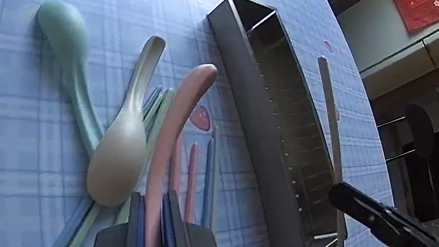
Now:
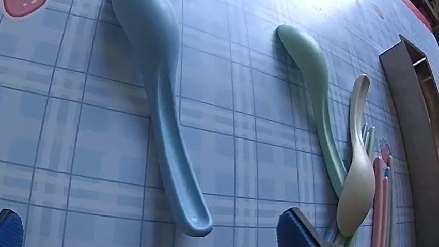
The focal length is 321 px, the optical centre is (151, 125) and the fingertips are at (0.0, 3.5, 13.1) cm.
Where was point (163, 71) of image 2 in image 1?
out of view
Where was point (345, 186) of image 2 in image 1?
[97, 152]
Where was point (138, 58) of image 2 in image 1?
out of view
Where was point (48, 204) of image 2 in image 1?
out of view
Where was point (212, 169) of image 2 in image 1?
out of view
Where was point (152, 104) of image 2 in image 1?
out of view
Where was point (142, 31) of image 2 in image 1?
out of view
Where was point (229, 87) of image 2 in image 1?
out of view
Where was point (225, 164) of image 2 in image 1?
out of view
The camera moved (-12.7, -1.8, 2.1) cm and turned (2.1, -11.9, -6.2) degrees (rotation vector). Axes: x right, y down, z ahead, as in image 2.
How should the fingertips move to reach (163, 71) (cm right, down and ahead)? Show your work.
Same point in image 1: out of view, so can't triangulate
Estimated depth ≈ 16.1 cm
Right of the camera = (x - centre x) × depth / focal length = (163 - 151) × 16.1 / 321 = 0.6 cm
Down from the camera = (y - centre y) × depth / focal length = (71 - 125) × 16.1 / 321 = -2.7 cm
Offset = (right, down, depth) - fingertips = (0.6, -2.7, 16.1) - (0.0, 3.5, 13.1) = (0.6, -6.2, 3.0) cm
Between the fingers? no
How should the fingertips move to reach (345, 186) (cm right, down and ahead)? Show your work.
Same point in image 1: (97, 152)
Lens distortion: too large to triangulate
Estimated depth ≈ 18.5 cm
Right of the camera ≈ 13.1 cm
Down from the camera ≈ 4.2 cm
Offset = (right, down, depth) - fingertips = (13.1, 4.2, 18.5) - (0.0, 3.5, 13.1) = (13.1, 0.7, 5.4) cm
Between the fingers? no
